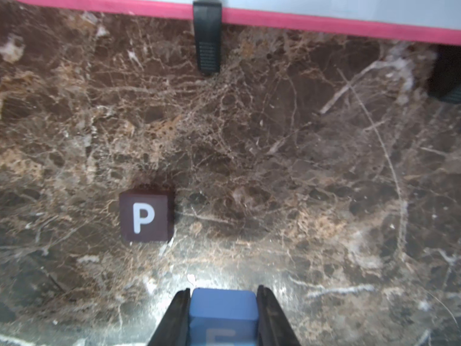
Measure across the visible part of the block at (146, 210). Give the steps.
True size ~ 3.0 cm
Endpoints: (146, 191), (146, 241)
Apparent size = 241 - 191 = 50 px
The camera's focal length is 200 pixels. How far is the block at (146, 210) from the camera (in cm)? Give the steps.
Depth = focal length * true size / apparent size = 200 * 3.0 / 50 = 12.0 cm
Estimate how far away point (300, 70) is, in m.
0.123
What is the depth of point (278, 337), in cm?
6.4
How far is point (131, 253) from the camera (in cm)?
14.3
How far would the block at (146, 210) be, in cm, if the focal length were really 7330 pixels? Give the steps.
Depth = focal length * true size / apparent size = 7330 * 3.0 / 50 = 439.8 cm
